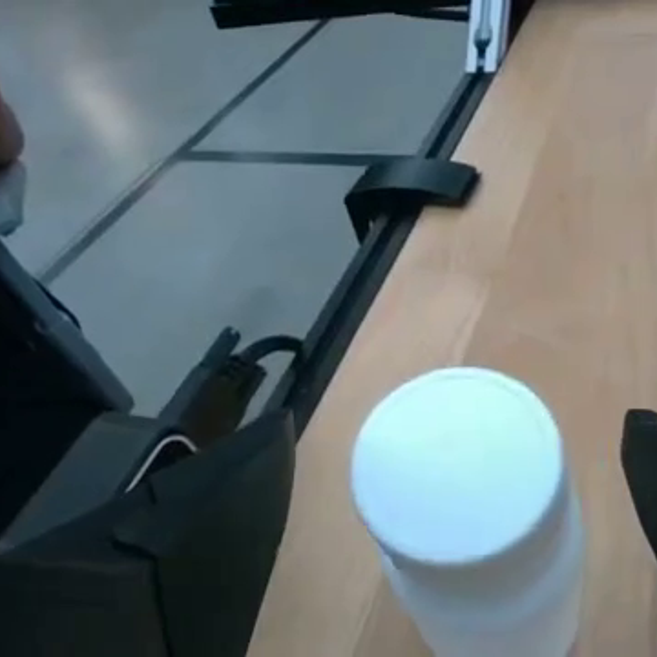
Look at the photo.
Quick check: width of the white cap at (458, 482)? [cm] 3.3 cm
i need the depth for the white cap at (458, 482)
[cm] 9.1 cm
